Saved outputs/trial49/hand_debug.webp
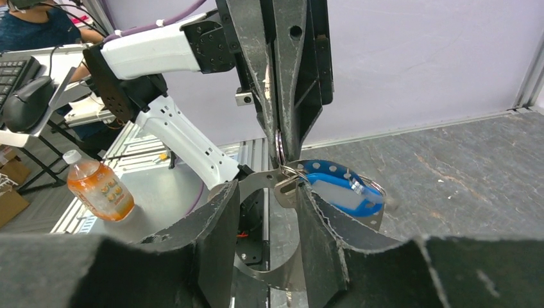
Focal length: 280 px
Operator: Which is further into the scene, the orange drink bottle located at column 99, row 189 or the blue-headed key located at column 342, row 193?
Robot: the orange drink bottle
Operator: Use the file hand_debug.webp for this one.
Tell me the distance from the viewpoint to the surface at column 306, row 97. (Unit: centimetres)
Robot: about 20.2 cm
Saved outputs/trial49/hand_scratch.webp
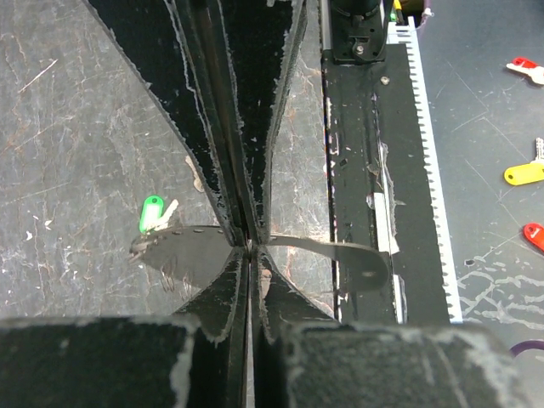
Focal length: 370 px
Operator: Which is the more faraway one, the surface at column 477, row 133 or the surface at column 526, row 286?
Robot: the surface at column 477, row 133
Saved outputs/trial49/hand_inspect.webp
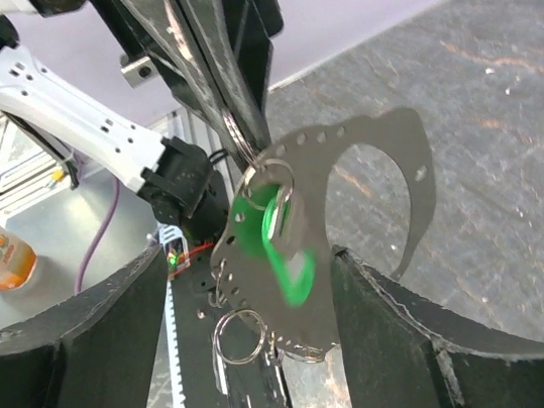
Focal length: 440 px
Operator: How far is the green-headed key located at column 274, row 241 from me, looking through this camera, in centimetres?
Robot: about 15.5 cm
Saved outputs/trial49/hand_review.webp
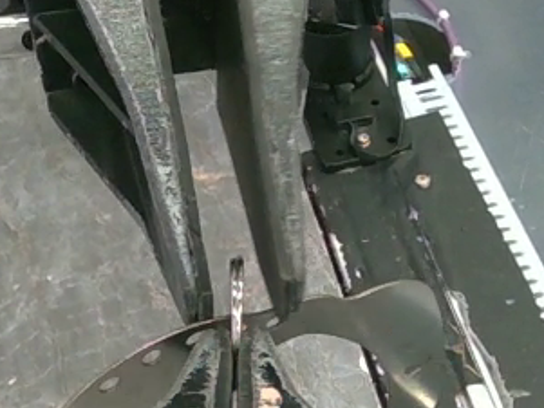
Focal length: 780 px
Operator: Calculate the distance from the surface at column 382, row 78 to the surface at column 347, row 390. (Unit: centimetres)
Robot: about 25.8 cm
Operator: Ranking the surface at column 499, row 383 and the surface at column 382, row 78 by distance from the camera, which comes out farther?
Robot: the surface at column 382, row 78
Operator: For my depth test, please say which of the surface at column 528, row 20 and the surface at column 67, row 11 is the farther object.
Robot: the surface at column 528, row 20
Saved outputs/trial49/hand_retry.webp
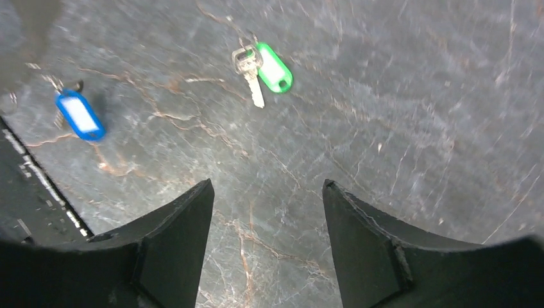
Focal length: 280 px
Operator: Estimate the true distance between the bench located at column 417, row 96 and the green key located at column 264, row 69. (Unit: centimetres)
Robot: about 12.6 cm
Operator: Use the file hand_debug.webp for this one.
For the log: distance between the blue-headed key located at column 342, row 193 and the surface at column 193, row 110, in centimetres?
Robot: about 71.6 cm
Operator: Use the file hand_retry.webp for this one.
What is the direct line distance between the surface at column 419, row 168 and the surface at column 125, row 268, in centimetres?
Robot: about 21.6 cm
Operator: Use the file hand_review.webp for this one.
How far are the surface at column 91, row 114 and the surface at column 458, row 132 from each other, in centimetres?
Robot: about 45.3 cm
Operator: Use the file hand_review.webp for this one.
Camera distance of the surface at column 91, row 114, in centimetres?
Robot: about 18.1 cm
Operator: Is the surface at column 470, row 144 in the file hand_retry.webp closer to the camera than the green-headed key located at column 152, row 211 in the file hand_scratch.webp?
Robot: yes
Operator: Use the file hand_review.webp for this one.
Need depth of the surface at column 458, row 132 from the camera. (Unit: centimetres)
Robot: about 59.5 cm
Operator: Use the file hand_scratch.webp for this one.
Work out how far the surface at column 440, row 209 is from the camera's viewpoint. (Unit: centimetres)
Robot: about 42.7 cm
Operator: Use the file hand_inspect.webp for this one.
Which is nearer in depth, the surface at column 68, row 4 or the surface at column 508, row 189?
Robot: the surface at column 68, row 4
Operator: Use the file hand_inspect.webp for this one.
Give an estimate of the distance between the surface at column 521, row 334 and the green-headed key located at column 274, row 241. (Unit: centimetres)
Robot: about 34.1 cm
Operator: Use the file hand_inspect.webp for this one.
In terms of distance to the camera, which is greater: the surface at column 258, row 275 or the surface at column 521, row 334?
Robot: the surface at column 521, row 334
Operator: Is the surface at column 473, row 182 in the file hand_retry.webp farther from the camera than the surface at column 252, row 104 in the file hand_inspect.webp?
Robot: yes
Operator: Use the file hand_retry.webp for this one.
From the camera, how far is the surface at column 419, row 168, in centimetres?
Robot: about 21.6 cm
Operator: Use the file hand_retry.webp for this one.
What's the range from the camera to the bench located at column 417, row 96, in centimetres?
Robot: about 22.2 cm
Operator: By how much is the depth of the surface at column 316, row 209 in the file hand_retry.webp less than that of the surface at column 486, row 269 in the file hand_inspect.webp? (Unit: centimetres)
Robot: 22.0 cm
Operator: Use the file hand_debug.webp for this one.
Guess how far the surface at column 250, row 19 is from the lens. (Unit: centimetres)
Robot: about 16.7 cm
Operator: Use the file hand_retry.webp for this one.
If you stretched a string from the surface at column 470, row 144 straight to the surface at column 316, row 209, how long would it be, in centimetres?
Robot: about 13.1 cm
